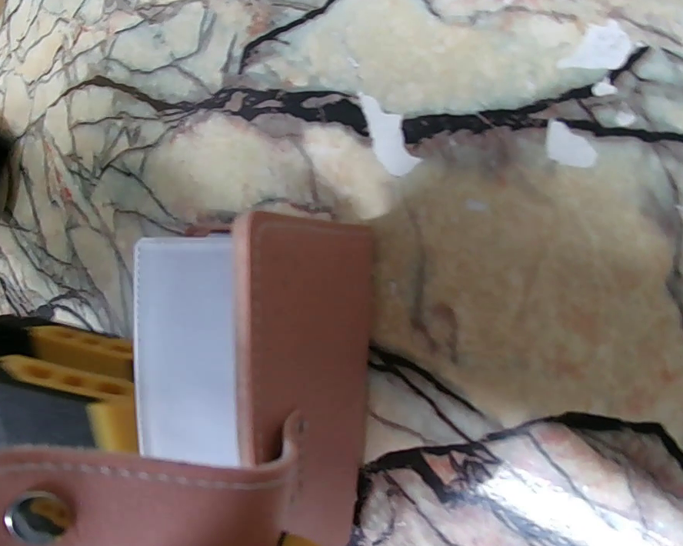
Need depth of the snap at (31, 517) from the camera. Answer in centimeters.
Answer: 5.7 centimeters
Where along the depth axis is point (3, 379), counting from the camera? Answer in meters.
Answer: 0.118 meters
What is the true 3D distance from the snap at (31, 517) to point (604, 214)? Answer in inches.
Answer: 5.4 inches
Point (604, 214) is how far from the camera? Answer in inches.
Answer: 4.7 inches
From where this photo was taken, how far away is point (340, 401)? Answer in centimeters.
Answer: 14.6 centimeters
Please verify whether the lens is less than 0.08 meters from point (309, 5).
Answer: no
